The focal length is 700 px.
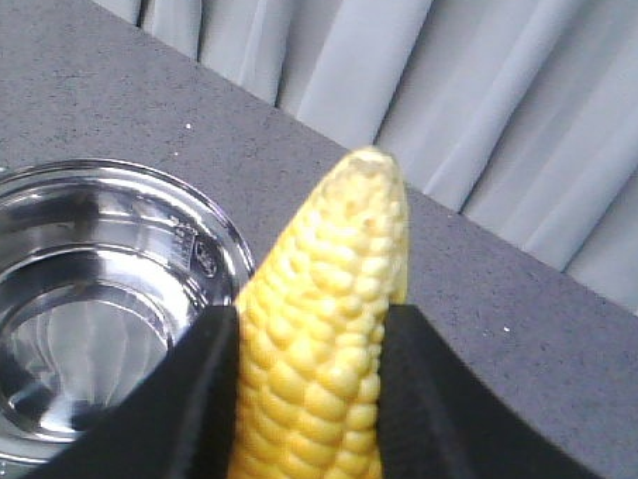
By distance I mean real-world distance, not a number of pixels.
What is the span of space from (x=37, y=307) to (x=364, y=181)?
19.56 inches

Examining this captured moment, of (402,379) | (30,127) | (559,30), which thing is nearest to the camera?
(402,379)

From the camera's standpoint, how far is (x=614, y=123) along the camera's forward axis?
2.125 ft

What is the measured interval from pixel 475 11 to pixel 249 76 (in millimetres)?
285

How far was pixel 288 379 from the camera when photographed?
11.4 cm

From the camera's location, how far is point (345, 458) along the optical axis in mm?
115

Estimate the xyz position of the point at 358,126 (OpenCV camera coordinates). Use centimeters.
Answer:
(4.4, -12.9, 78.4)

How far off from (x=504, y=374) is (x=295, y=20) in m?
0.42

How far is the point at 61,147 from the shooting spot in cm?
71.0

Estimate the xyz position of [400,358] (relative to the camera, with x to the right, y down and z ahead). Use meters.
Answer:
(0.012, 0.017, 0.101)

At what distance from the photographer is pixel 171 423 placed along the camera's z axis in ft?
0.27

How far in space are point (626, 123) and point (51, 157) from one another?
550 millimetres

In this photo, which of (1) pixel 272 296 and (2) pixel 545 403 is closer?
(1) pixel 272 296

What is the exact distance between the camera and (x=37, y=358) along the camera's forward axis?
0.53 m

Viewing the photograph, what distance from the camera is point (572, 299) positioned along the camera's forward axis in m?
0.75

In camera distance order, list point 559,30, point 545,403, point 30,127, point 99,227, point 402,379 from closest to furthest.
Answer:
point 402,379, point 99,227, point 559,30, point 545,403, point 30,127

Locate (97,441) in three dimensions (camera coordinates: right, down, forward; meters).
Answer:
(-0.024, 0.022, 0.078)

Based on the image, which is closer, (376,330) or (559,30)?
(376,330)

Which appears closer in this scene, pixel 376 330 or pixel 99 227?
pixel 376 330

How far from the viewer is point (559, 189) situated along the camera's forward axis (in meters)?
0.72

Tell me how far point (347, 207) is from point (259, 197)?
0.62 metres

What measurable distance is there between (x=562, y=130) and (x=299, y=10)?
0.990 ft

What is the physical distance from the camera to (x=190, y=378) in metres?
0.09
